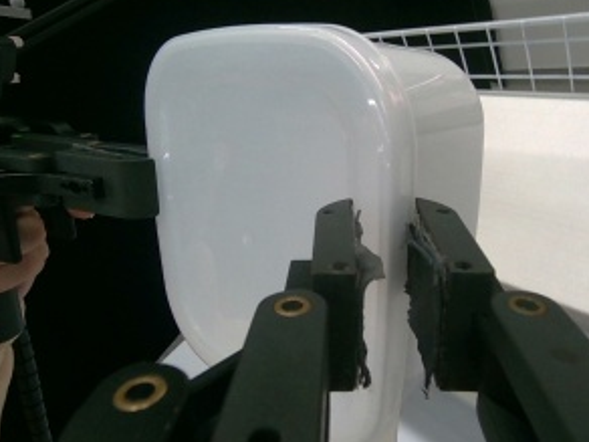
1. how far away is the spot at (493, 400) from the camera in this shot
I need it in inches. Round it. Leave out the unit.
3
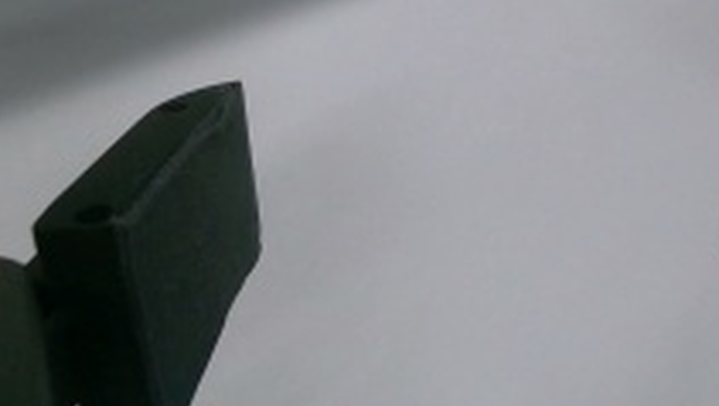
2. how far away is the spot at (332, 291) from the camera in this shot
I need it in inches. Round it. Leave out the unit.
8
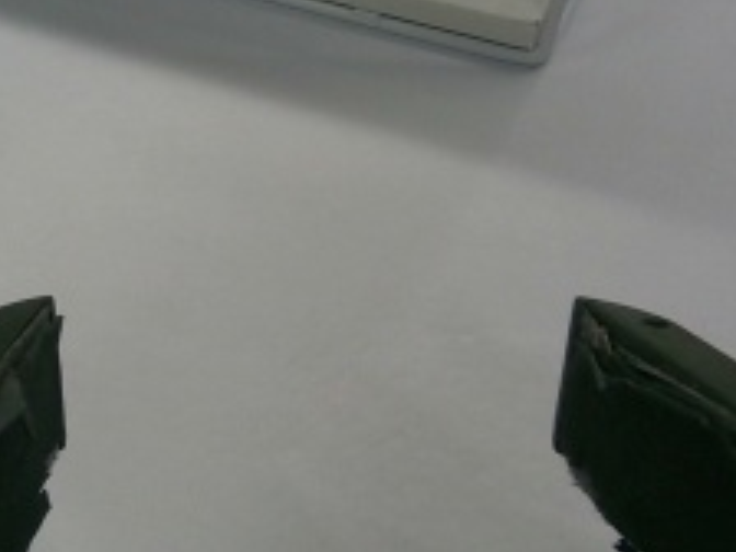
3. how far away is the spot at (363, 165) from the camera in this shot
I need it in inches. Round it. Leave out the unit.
8
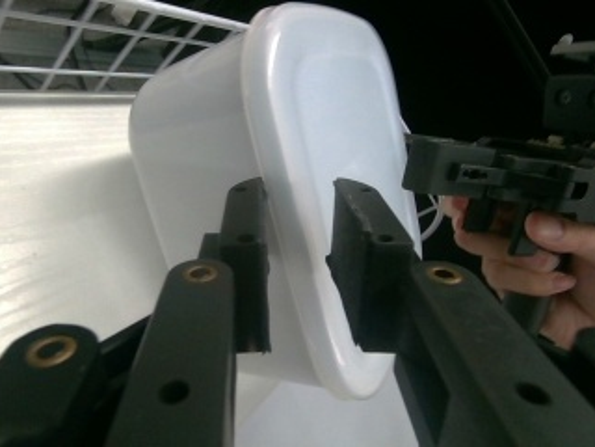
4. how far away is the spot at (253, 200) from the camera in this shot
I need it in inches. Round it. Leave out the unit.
4
